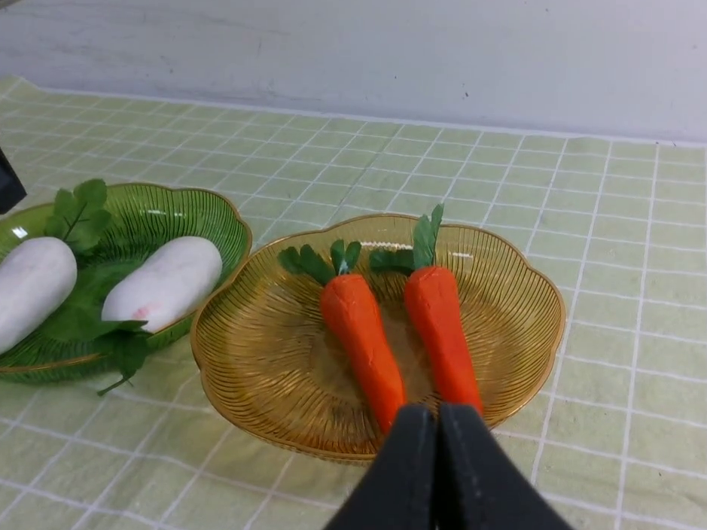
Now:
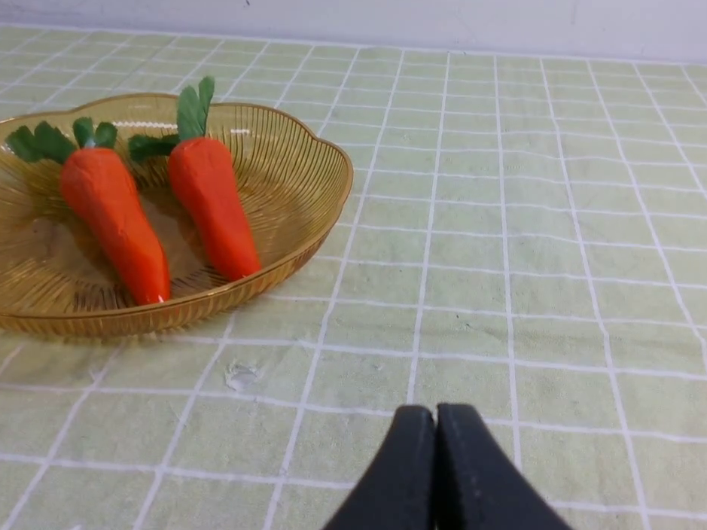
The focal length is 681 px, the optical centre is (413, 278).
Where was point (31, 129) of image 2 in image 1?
[298, 250]
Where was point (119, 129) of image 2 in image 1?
[363, 246]
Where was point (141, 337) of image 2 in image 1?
hidden
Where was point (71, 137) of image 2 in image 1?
[328, 261]
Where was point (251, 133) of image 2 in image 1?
[471, 256]
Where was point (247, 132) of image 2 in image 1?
[468, 256]
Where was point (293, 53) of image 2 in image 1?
[505, 145]
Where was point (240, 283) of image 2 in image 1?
hidden
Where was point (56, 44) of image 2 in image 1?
[303, 132]
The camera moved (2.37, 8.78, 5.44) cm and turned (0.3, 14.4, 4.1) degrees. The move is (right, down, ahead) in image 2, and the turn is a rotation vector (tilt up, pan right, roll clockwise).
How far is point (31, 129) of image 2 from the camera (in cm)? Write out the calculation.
Same point in image 1: (298, 250)
Lens distortion: small
Without the rotation = (298, 250) rotated by (-0.3, -14.4, -4.1) degrees = (108, 267)
Shift in y = 267 - 129 = 138 px
Pixels from centre = 267 - 278 = -11 px
Depth = (focal length × move down - pixels from centre × move ahead) / shift = (681 × 8.78 - (-11) × 5.44) / 138 = (5979.18 - (-59.84)) / 138 = 6039.02 / 138 = 43.8 cm
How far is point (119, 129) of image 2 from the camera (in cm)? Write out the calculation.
Same point in image 1: (363, 246)
Lens distortion: small
Without the rotation = (363, 246) rotated by (-0.3, -14.4, -4.1) degrees = (182, 258)
Shift in y = 258 - 129 = 129 px
Pixels from centre = 258 - 278 = -20 px
Depth = (focal length × move down - pixels from centre × move ahead) / shift = (681 × 8.78 - (-20) × 5.44) / 129 = (5979.18 - (-108.8)) / 129 = 6087.98 / 129 = 47.2 cm
